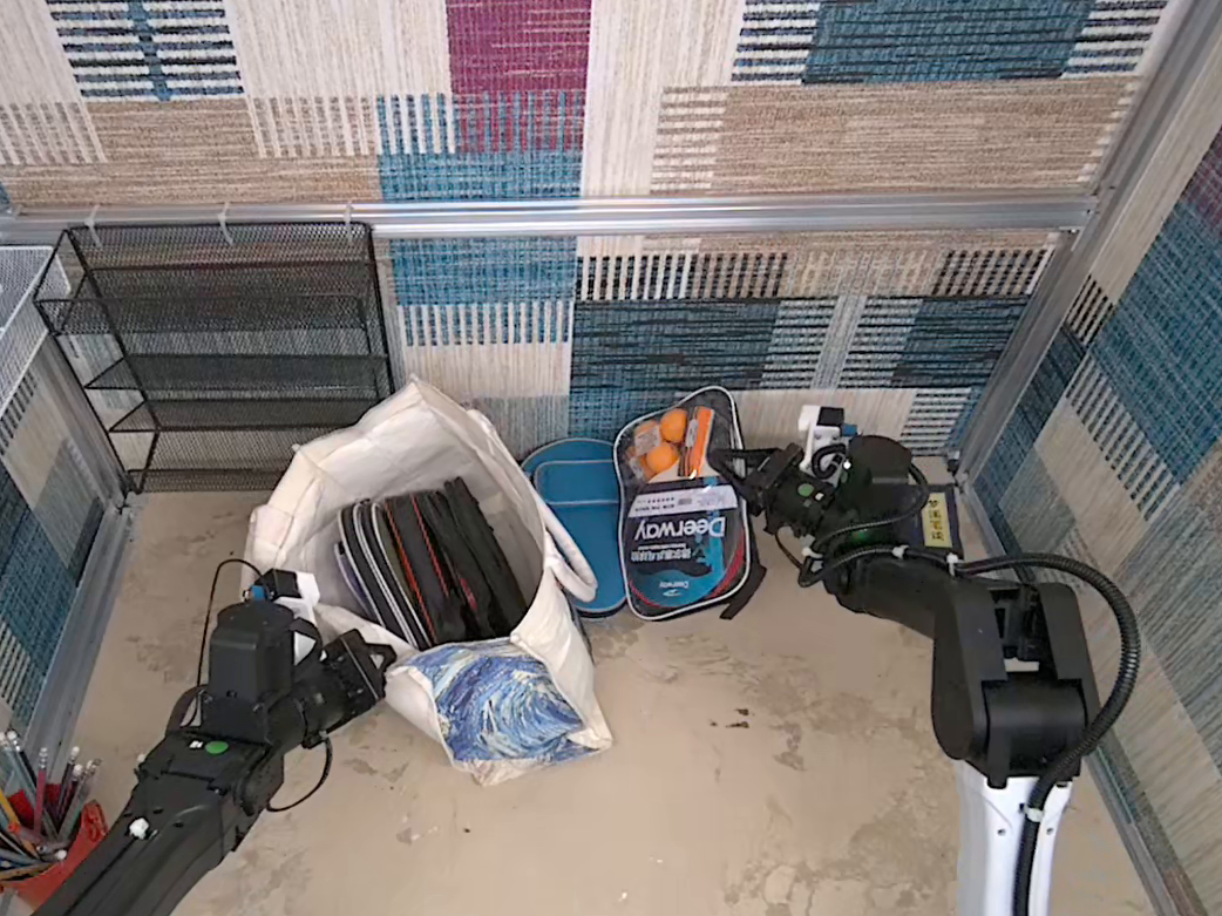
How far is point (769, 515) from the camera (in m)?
0.972
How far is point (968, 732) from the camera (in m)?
0.620
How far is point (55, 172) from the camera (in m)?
0.925
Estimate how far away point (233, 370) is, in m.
1.136
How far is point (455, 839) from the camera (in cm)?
91.0
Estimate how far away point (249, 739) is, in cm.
65.5
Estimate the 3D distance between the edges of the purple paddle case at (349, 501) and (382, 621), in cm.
14.3
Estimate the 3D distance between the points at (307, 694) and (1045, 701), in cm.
54.5
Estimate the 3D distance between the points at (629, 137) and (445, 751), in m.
0.646
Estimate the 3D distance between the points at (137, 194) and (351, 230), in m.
0.230
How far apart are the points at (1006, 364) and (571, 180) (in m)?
0.606
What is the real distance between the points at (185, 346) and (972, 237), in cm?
93.9
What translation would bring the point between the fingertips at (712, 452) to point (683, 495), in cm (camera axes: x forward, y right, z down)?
0.3, -3.3, 5.0
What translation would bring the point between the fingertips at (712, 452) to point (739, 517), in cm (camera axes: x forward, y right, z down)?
-5.0, 1.8, 7.8
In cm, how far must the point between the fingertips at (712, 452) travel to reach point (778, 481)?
10.5
